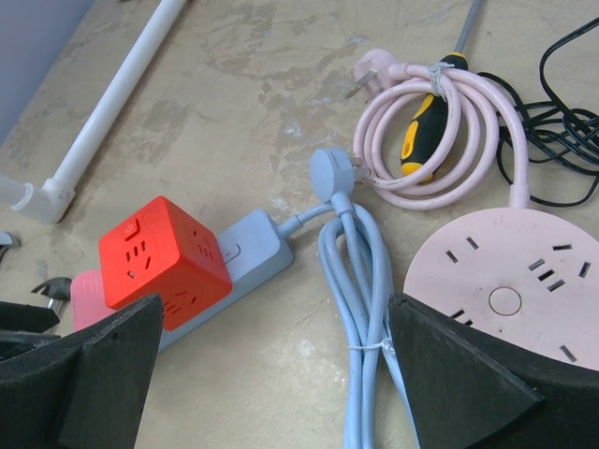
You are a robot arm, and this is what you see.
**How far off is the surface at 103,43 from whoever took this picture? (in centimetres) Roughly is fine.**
61 centimetres.

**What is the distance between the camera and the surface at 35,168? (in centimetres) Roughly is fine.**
54 centimetres.

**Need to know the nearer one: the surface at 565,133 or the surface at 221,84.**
The surface at 565,133.

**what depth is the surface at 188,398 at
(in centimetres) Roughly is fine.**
29 centimetres.

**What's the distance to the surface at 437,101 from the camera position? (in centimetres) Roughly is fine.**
27 centimetres.

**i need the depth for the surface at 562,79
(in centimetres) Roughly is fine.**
27 centimetres.

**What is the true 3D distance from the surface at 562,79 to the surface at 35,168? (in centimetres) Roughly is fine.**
60 centimetres.

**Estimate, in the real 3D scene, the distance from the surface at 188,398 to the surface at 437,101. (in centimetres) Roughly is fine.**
27 centimetres.

